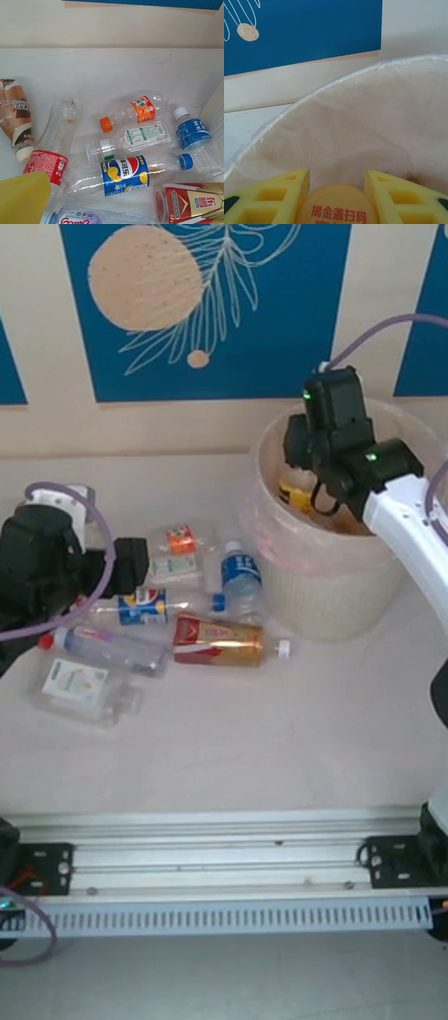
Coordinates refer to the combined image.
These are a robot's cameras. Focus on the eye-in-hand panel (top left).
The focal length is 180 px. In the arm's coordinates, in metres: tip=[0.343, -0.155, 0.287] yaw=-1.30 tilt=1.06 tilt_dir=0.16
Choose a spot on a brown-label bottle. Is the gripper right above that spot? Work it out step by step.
Brown-label bottle: pixel (11, 109)
Going straight down, the gripper lands at: (113, 217)
Error right in the picture ~ -0.198 m
Error up in the picture ~ 0.167 m
Picture right, in the arm's axes = (cos(yaw), sin(yaw)) = (cos(-1.30), sin(-1.30)) = (0.267, -0.964)
Picture up, in the arm's axes = (-sin(yaw), cos(yaw)) = (0.964, 0.267)
Move = error right * picture right + error up * picture up = -0.198 * (0.267, -0.964) + 0.167 * (0.964, 0.267) = (0.108, 0.235) m
Goal = tip + move = (0.343, -0.155) + (0.108, 0.235) = (0.451, 0.080) m
Distance to move = sqrt(0.108**2 + 0.235**2) = 0.259 m
Lined up (within 0.02 m)? 0.259 >= 0.02, so no
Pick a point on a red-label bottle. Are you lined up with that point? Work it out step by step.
Red-label bottle: pixel (46, 165)
Going straight down, the gripper lands at: (113, 217)
Error right in the picture ~ -0.109 m
Error up in the picture ~ 0.068 m
Picture right, in the arm's axes = (cos(yaw), sin(yaw)) = (cos(-1.30), sin(-1.30)) = (0.267, -0.964)
Picture up, in the arm's axes = (-sin(yaw), cos(yaw)) = (0.964, 0.267)
Move = error right * picture right + error up * picture up = -0.109 * (0.267, -0.964) + 0.068 * (0.964, 0.267) = (0.036, 0.123) m
Goal = tip + move = (0.343, -0.155) + (0.036, 0.123) = (0.379, -0.032) m
Distance to move = sqrt(0.036**2 + 0.123**2) = 0.128 m
Lined up (within 0.02 m)? 0.128 >= 0.02, so no
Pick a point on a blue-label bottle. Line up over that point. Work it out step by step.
Blue-label bottle: pixel (192, 133)
Going straight down, the gripper lands at: (113, 217)
Error right in the picture ~ 0.146 m
Error up in the picture ~ 0.148 m
Picture right, in the arm's axes = (cos(yaw), sin(yaw)) = (cos(-1.30), sin(-1.30)) = (0.267, -0.964)
Picture up, in the arm's axes = (-sin(yaw), cos(yaw)) = (0.964, 0.267)
Move = error right * picture right + error up * picture up = 0.146 * (0.267, -0.964) + 0.148 * (0.964, 0.267) = (0.182, -0.101) m
Goal = tip + move = (0.343, -0.155) + (0.182, -0.101) = (0.525, -0.256) m
Distance to move = sqrt(0.182**2 + (-0.101)**2) = 0.208 m
Lined up to begin with (within 0.02 m)? 0.208 >= 0.02, so no
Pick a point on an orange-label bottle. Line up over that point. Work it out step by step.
Orange-label bottle: pixel (143, 108)
Going straight down, the gripper lands at: (113, 217)
Error right in the picture ~ 0.046 m
Error up in the picture ~ 0.195 m
Picture right, in the arm's axes = (cos(yaw), sin(yaw)) = (cos(-1.30), sin(-1.30)) = (0.267, -0.964)
Picture up, in the arm's axes = (-sin(yaw), cos(yaw)) = (0.964, 0.267)
Move = error right * picture right + error up * picture up = 0.046 * (0.267, -0.964) + 0.195 * (0.964, 0.267) = (0.200, 0.008) m
Goal = tip + move = (0.343, -0.155) + (0.200, 0.008) = (0.543, -0.147) m
Distance to move = sqrt(0.200**2 + 0.008**2) = 0.200 m
Lined up to begin with (within 0.02 m)? 0.200 >= 0.02, so no
